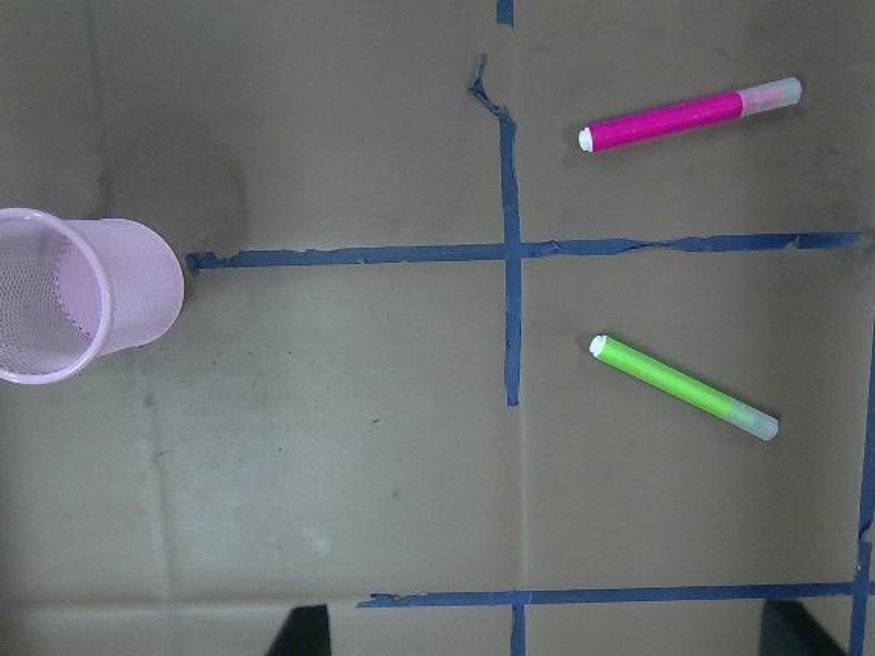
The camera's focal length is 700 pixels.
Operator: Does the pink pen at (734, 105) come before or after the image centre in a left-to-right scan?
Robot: after
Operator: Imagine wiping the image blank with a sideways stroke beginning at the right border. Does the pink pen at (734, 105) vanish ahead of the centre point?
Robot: yes
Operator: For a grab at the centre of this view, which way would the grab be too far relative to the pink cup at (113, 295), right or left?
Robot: right
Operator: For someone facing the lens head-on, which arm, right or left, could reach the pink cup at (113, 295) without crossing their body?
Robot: right
